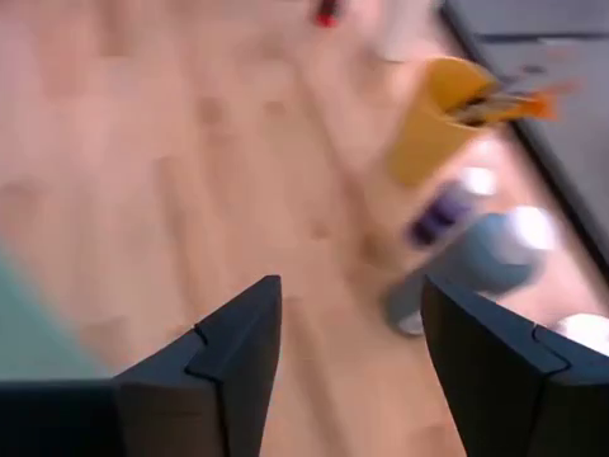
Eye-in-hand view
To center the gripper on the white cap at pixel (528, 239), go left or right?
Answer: Right.
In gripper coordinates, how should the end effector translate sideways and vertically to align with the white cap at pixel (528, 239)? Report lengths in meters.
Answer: Right 0.098 m, down 0.026 m.
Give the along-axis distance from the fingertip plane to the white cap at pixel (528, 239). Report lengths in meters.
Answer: 0.104 m.
